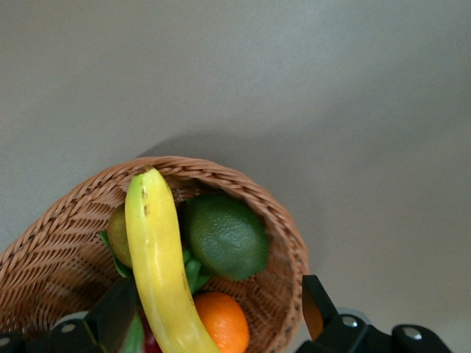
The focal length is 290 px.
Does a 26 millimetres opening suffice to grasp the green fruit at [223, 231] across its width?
nope
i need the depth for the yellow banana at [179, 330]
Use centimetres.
21.0 centimetres
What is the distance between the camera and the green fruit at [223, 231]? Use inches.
9.1 inches
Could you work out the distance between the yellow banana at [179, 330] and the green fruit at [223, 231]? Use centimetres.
8.0 centimetres
